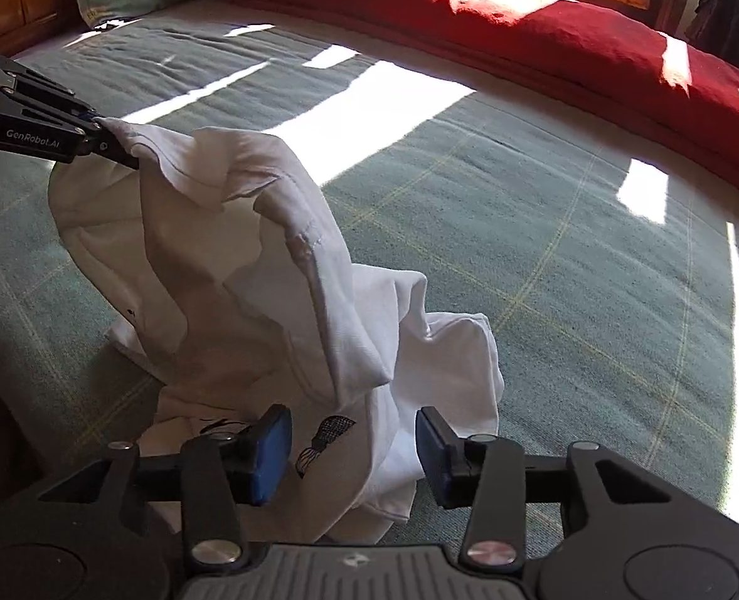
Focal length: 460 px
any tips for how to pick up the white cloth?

pinch a single edge gently and lift slowly so it doesn't bunch up or snag.

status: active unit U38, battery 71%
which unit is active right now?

U38

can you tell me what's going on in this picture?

a black gripper is holding up part of a crumpled white garment over a green checked cover, with another gripper's jaws in the foreground and patches of sunlight around.

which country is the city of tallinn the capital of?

estonia

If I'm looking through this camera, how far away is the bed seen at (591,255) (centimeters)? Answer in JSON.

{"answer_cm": 43.4}

